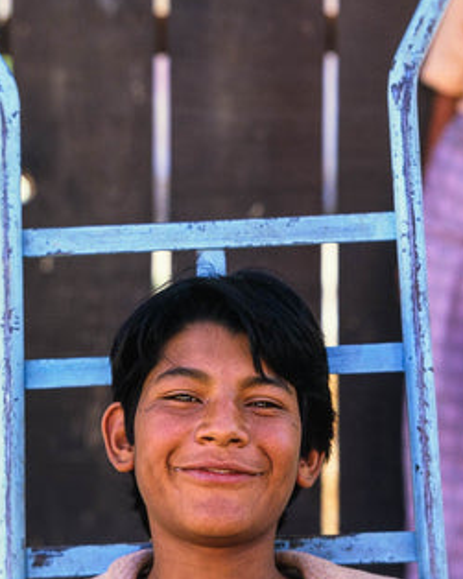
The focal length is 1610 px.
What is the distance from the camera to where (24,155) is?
3437 millimetres

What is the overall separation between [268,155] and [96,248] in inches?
57.0

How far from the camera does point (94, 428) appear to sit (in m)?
3.47

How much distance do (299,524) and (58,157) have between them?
94 centimetres

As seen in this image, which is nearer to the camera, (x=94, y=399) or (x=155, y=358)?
(x=155, y=358)

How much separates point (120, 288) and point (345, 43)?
706 mm

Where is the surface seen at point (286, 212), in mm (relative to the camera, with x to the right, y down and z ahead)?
(117, -162, 3411)

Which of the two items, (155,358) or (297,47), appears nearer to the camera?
(155,358)

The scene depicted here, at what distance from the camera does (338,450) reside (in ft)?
11.4

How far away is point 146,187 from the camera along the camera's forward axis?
11.2 feet

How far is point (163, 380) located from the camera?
6.04 ft

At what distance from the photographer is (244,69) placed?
3404mm

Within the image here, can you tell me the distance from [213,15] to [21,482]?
5.35 feet

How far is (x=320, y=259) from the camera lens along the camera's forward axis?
343cm

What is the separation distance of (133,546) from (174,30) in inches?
62.6

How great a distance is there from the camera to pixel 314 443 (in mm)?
1947

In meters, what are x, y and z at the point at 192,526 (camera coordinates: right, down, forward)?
(-0.04, 0.26, 1.79)

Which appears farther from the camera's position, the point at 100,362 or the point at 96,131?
the point at 96,131

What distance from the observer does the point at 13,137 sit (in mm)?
2012

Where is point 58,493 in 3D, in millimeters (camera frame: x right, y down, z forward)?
(-371, 436, 3488)

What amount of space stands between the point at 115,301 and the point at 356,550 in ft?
4.91
